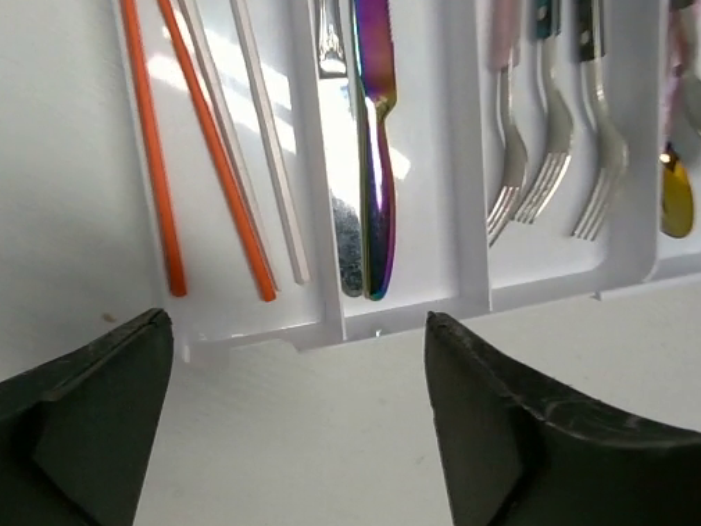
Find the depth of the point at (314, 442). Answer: 31.1 cm from the camera.
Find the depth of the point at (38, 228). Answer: 24.5 cm from the camera.
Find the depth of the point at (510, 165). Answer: 30.3 cm from the camera.
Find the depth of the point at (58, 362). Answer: 10.0 cm from the camera.
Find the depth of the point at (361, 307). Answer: 30.1 cm from the camera.
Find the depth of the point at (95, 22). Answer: 23.7 cm from the camera.
